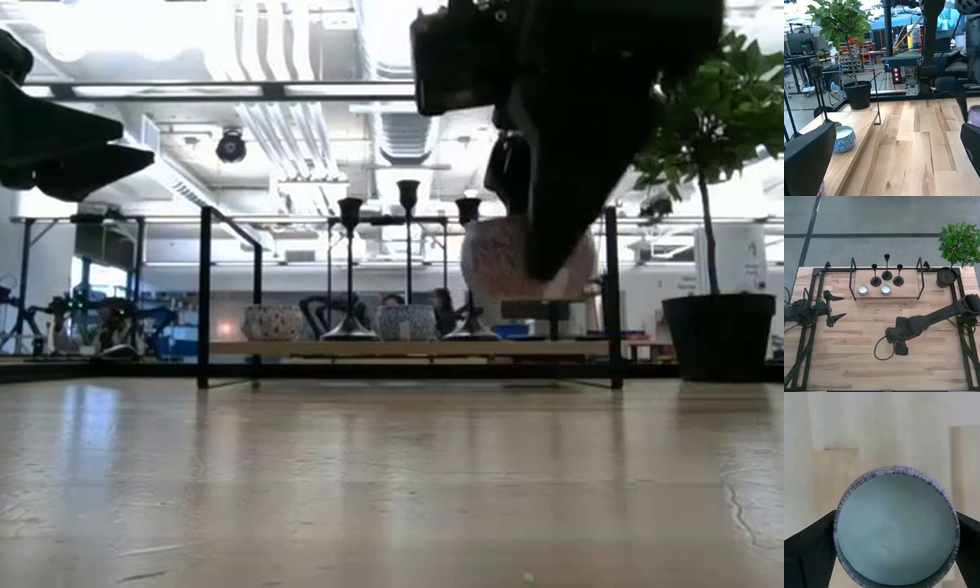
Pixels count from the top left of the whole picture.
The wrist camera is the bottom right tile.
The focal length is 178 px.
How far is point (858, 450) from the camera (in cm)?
16.9
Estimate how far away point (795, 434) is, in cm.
16.8
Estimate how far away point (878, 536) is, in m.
0.09
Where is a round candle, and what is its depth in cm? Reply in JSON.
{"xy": [895, 525], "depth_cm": 8.7}
